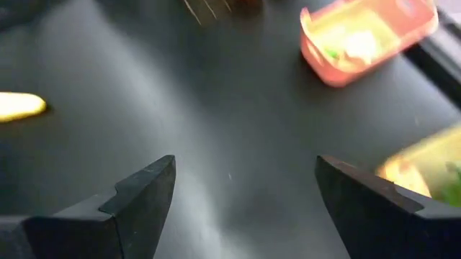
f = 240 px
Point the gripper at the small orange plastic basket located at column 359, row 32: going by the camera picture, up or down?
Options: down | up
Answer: up
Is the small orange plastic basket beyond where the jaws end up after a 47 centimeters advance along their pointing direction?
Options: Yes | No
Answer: No
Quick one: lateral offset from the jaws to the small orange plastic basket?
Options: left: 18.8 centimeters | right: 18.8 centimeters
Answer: right: 18.8 centimeters
